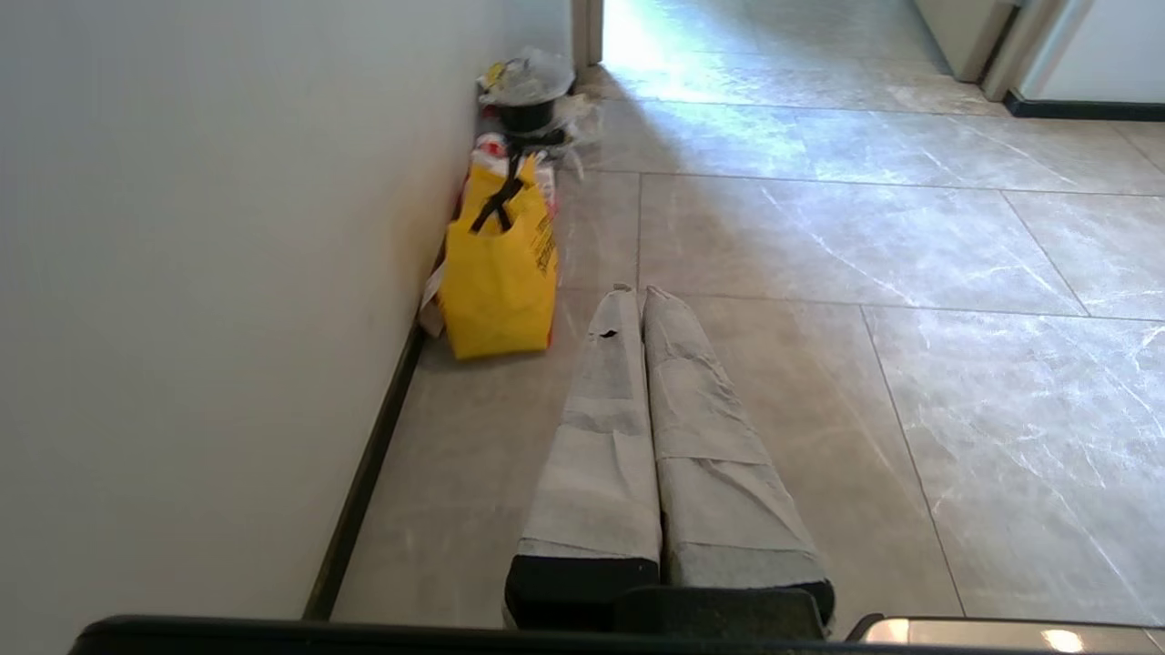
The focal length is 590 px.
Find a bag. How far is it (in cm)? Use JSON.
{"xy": [499, 283], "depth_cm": 86.6}
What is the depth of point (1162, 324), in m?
1.06
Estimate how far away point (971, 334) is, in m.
1.04
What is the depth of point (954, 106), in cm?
164.5
